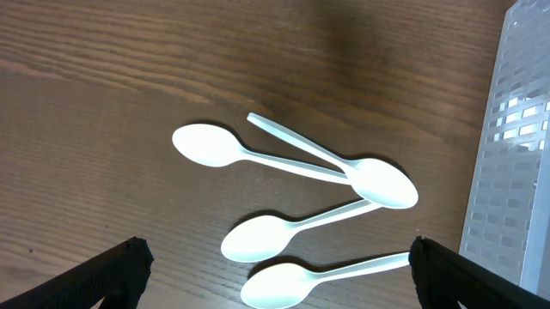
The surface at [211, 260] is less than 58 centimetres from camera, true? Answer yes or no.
Yes.

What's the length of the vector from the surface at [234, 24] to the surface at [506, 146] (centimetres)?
26.2 centimetres.

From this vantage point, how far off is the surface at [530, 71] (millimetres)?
209 millimetres.

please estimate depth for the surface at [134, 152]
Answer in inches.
10.7 inches.

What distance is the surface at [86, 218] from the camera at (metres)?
0.268 metres.

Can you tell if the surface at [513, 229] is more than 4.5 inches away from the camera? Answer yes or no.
Yes.

